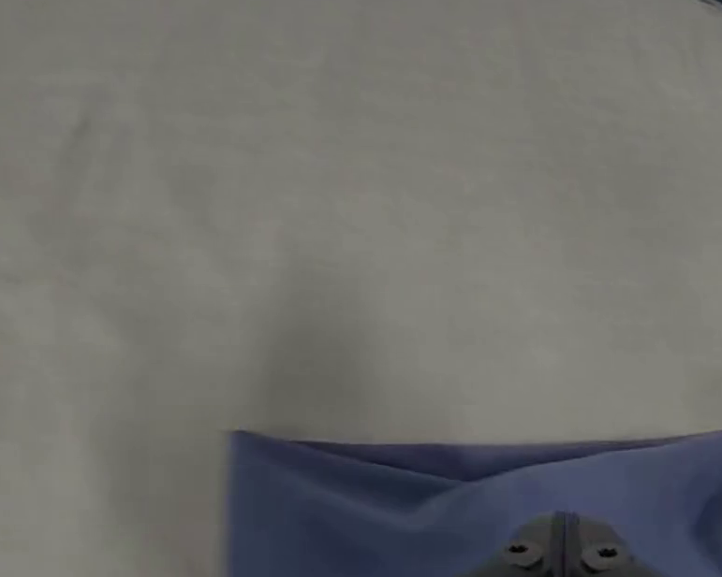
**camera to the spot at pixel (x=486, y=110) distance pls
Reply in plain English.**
The spot at pixel (x=486, y=110) appears at a camera distance of 369 millimeters.

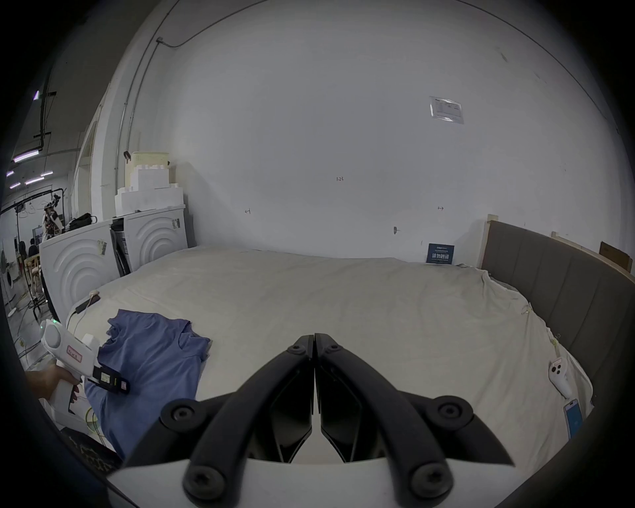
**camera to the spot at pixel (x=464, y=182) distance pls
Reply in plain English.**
The spot at pixel (x=464, y=182) appears at a camera distance of 834 millimeters.

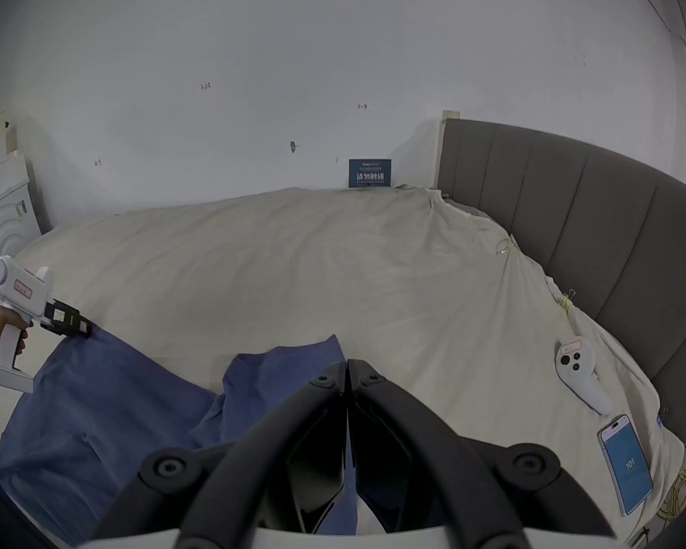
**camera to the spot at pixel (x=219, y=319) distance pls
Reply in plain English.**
The spot at pixel (x=219, y=319) appears at a camera distance of 371 millimeters.

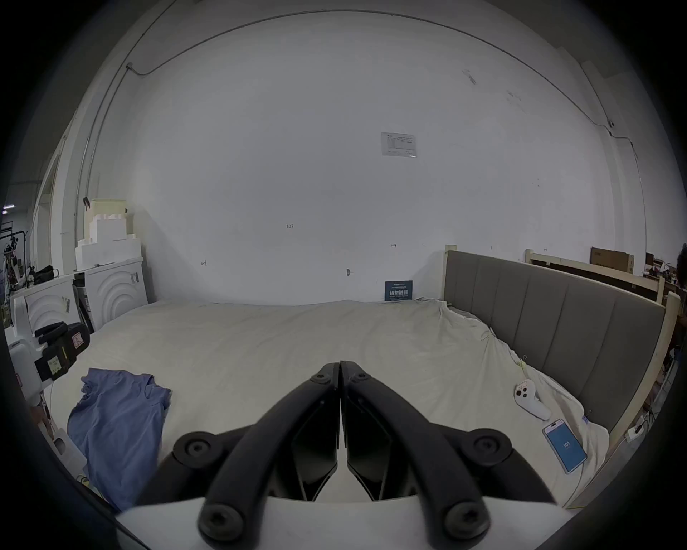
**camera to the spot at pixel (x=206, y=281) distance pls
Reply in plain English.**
The spot at pixel (x=206, y=281) appears at a camera distance of 1195 millimeters.

